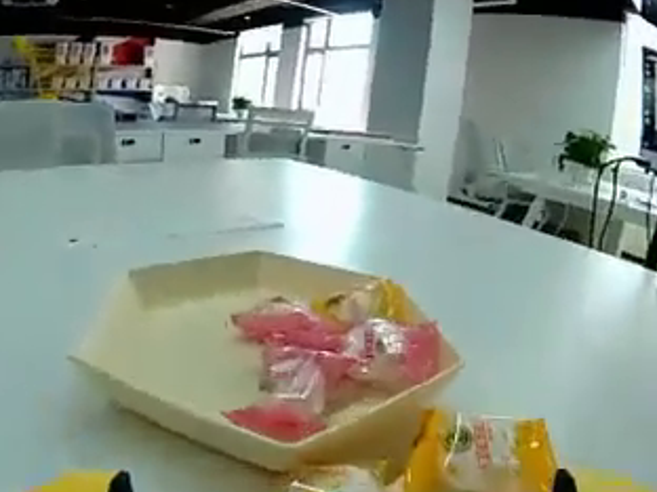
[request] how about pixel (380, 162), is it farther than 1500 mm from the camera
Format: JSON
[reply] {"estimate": true}
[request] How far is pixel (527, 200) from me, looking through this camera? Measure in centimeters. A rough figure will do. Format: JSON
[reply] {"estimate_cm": 232}
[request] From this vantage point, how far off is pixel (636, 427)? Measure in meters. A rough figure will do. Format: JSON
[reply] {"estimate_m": 0.21}
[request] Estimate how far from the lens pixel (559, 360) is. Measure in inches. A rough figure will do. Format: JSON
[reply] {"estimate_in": 11}
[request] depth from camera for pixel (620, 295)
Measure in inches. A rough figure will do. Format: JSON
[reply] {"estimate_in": 18}
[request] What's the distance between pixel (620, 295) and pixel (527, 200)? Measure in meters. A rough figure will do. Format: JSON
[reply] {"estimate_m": 2.04}
